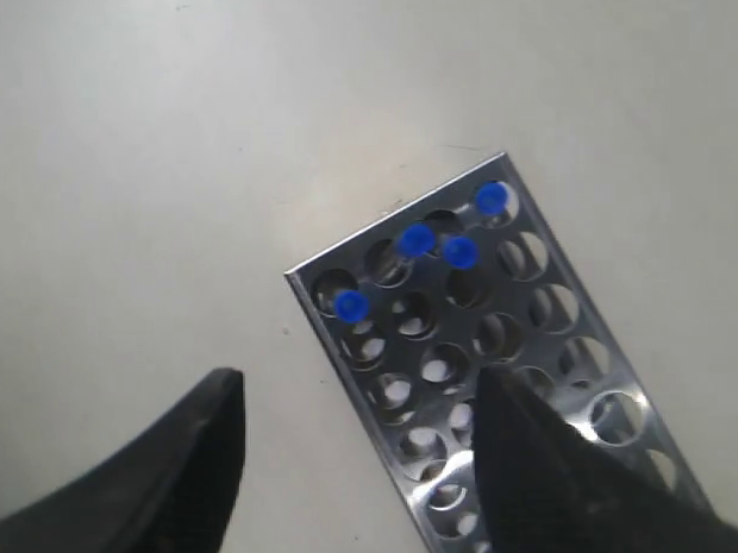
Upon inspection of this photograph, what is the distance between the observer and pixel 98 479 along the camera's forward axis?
0.076 meters

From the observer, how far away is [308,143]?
346mm

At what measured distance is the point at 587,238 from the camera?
13.45 inches

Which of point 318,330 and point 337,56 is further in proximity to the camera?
point 337,56

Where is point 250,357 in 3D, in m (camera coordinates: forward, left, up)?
(0.338, 0.068, -0.046)

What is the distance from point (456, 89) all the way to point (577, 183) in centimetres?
9.0

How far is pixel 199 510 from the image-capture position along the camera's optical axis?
9.1 cm

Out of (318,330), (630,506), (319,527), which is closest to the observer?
(630,506)

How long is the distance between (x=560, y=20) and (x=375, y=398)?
0.253 metres

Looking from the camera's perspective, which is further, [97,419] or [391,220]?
[97,419]

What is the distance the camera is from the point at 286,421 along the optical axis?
1.099 ft

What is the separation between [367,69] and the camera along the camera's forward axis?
13.72 inches

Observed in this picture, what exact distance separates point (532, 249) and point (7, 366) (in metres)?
0.296

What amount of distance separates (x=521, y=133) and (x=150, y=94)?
22.3 cm

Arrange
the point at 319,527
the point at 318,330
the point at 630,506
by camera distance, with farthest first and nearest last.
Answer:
the point at 319,527, the point at 318,330, the point at 630,506

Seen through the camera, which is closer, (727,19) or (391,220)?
(391,220)

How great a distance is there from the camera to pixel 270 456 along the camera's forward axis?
33.4 centimetres

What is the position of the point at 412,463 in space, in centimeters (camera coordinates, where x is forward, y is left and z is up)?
(24.8, -1.8, -7.8)

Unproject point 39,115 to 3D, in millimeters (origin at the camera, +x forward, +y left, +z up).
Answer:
(349, 197, 96)

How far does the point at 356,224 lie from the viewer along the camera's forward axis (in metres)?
0.342

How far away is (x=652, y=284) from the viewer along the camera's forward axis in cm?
34.0

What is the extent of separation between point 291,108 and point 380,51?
0.064m

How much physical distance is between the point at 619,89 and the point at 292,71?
194 mm
